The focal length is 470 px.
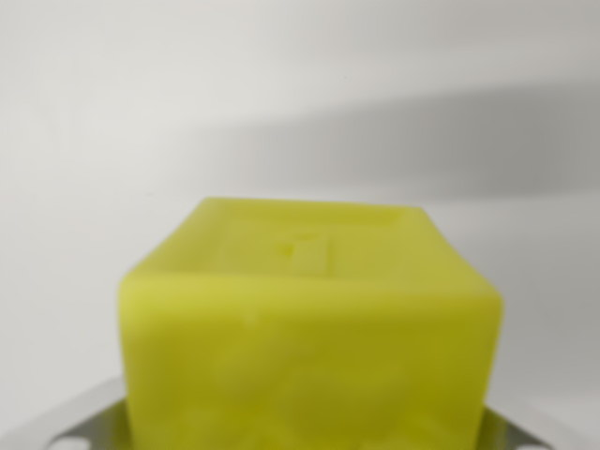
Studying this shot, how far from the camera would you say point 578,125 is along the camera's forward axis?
0.913 feet

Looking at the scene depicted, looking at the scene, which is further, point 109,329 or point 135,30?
point 109,329

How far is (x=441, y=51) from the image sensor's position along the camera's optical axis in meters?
0.267

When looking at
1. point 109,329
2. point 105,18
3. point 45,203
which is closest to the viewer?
point 105,18

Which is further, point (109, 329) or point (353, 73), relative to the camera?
point (109, 329)

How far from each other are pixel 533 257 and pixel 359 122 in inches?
5.51

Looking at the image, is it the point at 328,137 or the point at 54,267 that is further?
the point at 54,267

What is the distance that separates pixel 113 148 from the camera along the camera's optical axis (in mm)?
285

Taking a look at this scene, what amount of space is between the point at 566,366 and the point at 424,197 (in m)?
0.156

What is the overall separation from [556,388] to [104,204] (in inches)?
12.70

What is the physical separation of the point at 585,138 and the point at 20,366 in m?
0.391

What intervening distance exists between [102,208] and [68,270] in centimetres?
4.9

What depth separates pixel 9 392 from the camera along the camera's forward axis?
1.090ft

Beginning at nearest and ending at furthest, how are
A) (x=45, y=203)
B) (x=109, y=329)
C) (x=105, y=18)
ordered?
(x=105, y=18)
(x=45, y=203)
(x=109, y=329)

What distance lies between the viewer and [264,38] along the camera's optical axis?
26.6cm

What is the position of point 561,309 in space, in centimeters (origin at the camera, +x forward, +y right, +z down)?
(31.1, 16.5, 5.4)

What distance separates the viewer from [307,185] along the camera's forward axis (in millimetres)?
289

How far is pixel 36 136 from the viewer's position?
28.3cm

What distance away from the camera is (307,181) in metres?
0.289

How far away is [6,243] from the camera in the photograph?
0.992 ft

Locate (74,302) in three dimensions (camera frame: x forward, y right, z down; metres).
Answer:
(0.313, -0.152, 0.050)

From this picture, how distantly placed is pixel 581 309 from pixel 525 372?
5.6 centimetres

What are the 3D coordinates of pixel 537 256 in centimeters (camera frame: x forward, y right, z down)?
(30.1, 14.5, 1.9)
